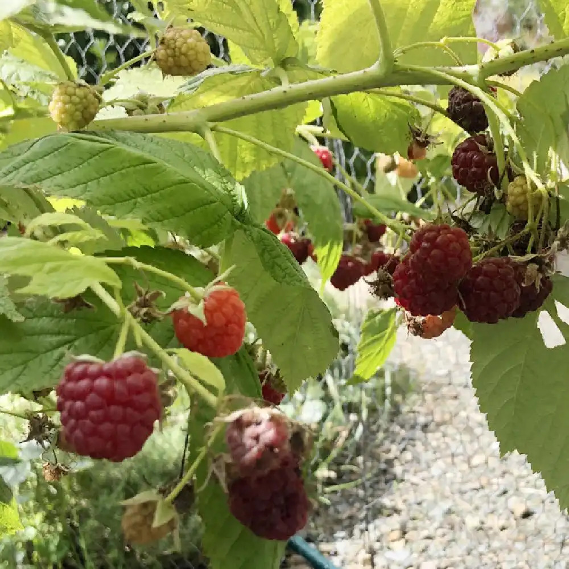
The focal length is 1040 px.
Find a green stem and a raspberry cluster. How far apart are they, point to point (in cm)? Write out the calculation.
Green stem: at (318, 170), depth ≈ 26.9 cm
Raspberry cluster: at (265, 475), depth ≈ 20.6 cm
Difference in the image plane ≈ 6.8 cm
Depth difference = 26.9 - 20.6 = 6.3 cm
Distance = sqrt(difference in the image plane^2 + depth difference^2) = sqrt(6.8^2 + 6.3^2) = 9.3 cm
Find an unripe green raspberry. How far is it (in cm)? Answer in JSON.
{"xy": [182, 52], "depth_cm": 29.8}
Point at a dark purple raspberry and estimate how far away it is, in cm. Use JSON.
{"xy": [108, 405], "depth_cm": 20.2}
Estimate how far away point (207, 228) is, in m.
0.241
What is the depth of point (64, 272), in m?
0.213
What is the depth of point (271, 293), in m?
0.288
